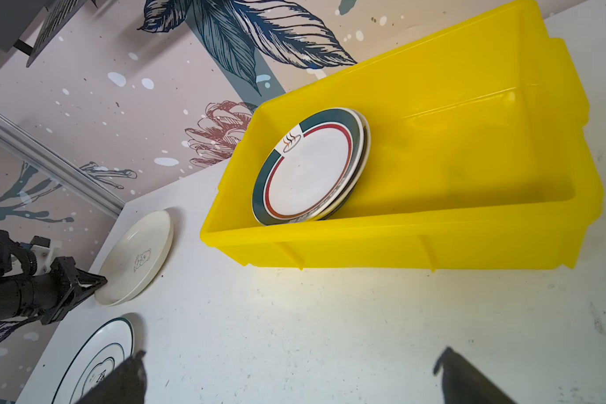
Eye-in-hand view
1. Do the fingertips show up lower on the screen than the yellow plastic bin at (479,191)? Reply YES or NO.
YES
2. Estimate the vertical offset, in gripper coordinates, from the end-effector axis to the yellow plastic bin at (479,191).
down: 4.5 cm
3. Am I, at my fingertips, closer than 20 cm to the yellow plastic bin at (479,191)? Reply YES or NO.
NO
